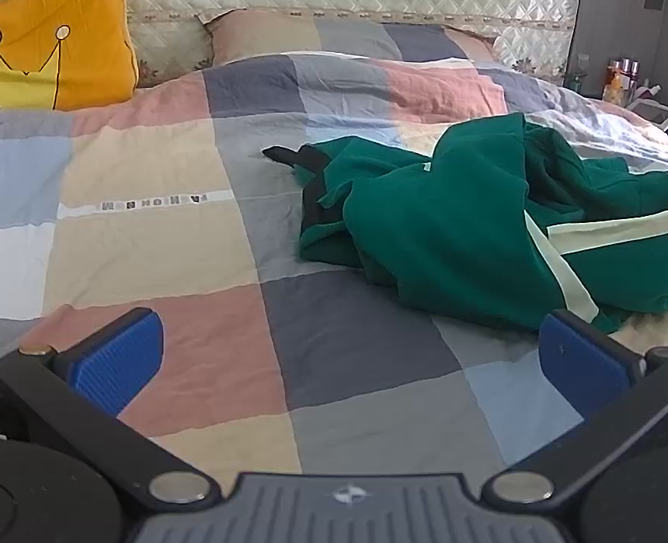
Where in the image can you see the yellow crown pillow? (x=20, y=40)
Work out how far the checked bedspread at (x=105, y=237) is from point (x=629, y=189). 62.7cm
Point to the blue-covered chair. I don't see any blue-covered chair in this image.
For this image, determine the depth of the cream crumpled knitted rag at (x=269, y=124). The camera can't see the cream crumpled knitted rag from here.
